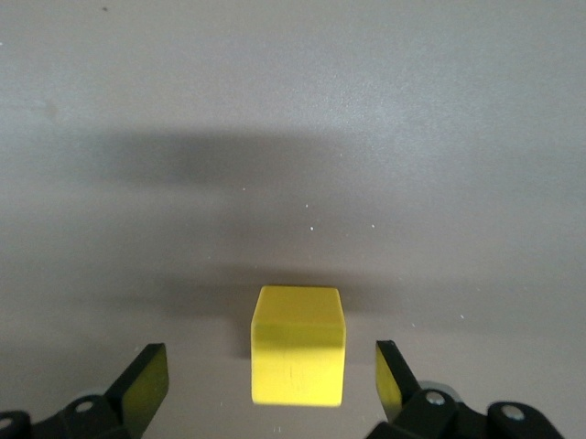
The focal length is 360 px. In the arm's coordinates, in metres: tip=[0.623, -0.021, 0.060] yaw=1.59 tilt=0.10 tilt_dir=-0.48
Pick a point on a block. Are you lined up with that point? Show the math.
Block: pixel (298, 328)
Spot straight below the gripper: (277, 319)
Gap right in the picture ~ 0.011 m
Gap up in the picture ~ -0.002 m
Picture right, in the arm's axes = (cos(yaw), sin(yaw)) = (cos(1.59), sin(1.59)) = (-0.019, 1.000)
Picture up, in the arm's axes = (-sin(yaw), cos(yaw)) = (-1.000, -0.019)
Move = gap right * picture right + gap up * picture up = 0.011 * (-0.019, 1.000) + (-0.002) * (-1.000, -0.019) = (0.002, 0.011) m
New position = tip + move = (0.623, -0.021) + (0.002, 0.011) = (0.625, -0.010) m
Distance to move = sqrt(0.002**2 + 0.011**2) = 0.011 m
Lined up (within 0.02 m)? 0.011 < 0.02, so yes
